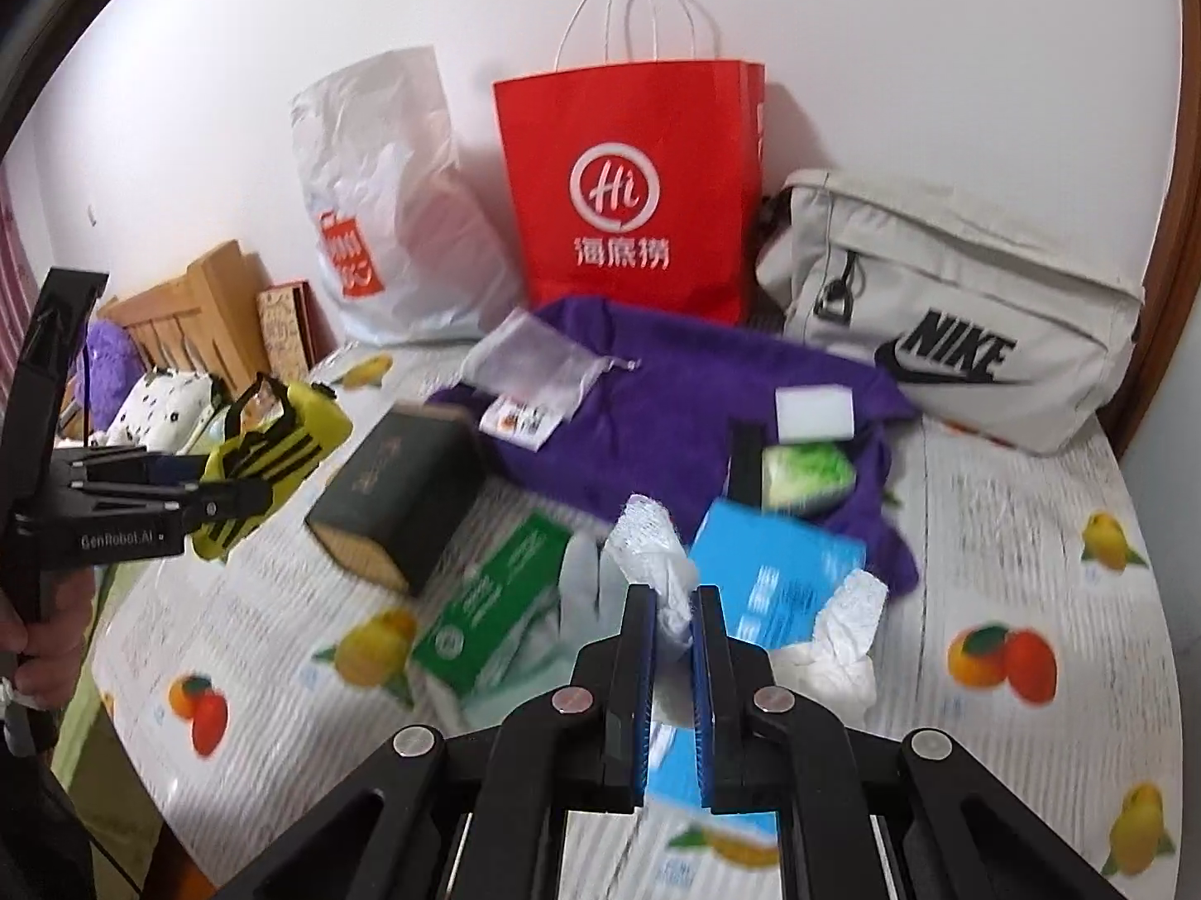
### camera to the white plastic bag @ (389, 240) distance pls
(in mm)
~390 mm

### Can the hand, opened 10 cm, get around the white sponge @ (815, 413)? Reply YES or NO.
YES

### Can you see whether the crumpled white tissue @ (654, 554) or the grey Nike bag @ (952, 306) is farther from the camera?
the grey Nike bag

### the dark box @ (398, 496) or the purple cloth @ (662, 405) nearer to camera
the dark box

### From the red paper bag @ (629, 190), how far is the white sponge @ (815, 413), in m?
~0.258 m

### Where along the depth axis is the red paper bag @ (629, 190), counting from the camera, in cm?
~39.8 cm

